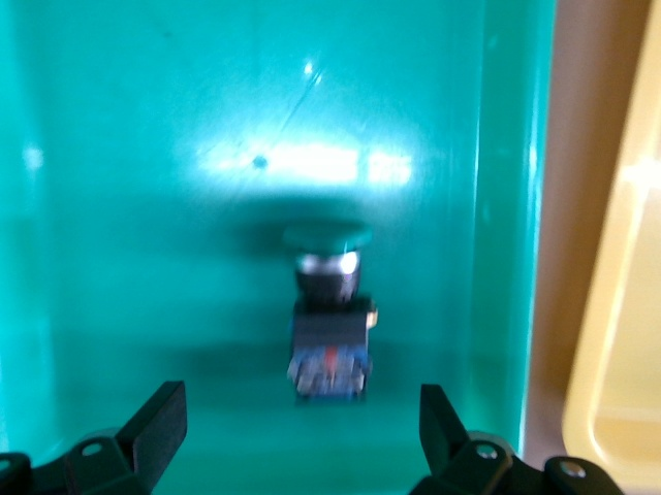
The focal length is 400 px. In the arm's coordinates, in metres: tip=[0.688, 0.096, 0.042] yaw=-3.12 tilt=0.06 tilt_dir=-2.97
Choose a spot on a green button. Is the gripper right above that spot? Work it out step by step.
Green button: at (328, 309)
Going straight down, the gripper lands at: (306, 379)
Error right in the picture ≈ 0.010 m
Error up in the picture ≈ 0.031 m
Picture right, in the arm's axes = (cos(yaw), sin(yaw)) = (cos(-3.12), sin(-3.12)) = (-1.000, -0.022)
Picture up, in the arm's axes = (-sin(yaw), cos(yaw)) = (0.022, -1.000)
Move = error right × picture right + error up × picture up = 0.010 × (-1.000, -0.022) + 0.031 × (0.022, -1.000) = (-0.009, -0.031) m
Target = tip + move = (0.688, 0.096) + (-0.009, -0.031) = (0.679, 0.065) m
Distance to move = √((-0.009)² + (-0.031)²) = 0.032 m
Lined up (within 0.02 m)? 0.032 ≥ 0.02, so no
